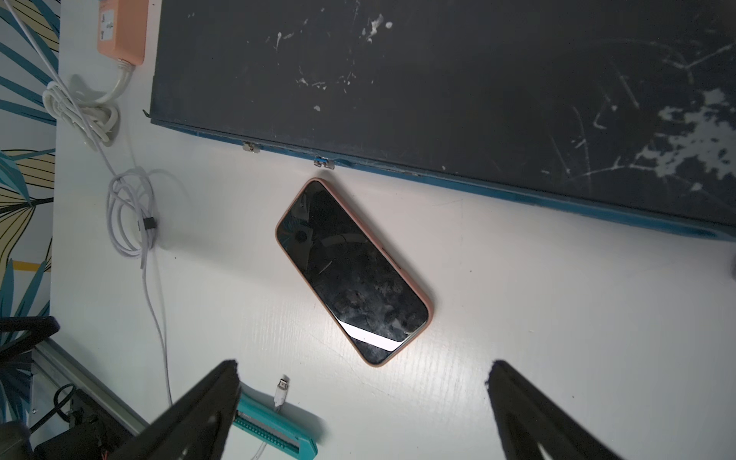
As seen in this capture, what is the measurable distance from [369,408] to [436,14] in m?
0.278

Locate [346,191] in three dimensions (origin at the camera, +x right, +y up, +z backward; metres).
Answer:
(-0.014, 0.029, -0.229)

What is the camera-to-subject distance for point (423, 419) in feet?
0.675

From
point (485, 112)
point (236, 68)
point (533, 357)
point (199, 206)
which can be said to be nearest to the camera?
point (485, 112)

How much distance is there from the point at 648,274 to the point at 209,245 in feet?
1.253

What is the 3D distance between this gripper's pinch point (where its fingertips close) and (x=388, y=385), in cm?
14.5

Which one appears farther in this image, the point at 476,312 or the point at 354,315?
the point at 354,315

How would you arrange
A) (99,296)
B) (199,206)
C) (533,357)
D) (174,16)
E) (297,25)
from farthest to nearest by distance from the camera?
1. (99,296)
2. (199,206)
3. (174,16)
4. (297,25)
5. (533,357)

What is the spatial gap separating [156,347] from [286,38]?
15.85 inches

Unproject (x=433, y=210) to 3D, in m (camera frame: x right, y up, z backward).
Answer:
(0.055, 0.012, -0.197)

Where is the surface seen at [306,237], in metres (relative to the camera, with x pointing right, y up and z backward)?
(-0.051, -0.009, -0.236)

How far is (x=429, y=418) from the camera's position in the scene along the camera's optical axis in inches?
8.01

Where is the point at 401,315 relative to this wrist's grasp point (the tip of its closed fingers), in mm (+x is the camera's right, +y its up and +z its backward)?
(30, -13, -105)

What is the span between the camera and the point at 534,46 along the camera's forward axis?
0.434 feet

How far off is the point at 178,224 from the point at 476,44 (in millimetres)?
366

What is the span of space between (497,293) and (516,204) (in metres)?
0.059

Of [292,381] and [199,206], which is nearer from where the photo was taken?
[292,381]

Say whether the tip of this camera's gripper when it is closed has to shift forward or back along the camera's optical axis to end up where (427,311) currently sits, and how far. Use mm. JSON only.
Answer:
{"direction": "forward", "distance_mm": 97}

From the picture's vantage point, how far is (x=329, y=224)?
226 mm

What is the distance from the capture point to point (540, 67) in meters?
0.132

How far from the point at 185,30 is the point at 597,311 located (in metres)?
0.396

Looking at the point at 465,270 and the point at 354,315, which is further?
the point at 354,315

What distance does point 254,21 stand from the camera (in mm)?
211

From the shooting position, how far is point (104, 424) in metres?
0.384

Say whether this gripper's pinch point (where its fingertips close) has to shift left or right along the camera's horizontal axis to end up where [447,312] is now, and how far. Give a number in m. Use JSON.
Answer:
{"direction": "right", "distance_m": 0.064}

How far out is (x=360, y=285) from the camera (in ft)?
0.707

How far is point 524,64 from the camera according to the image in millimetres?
134
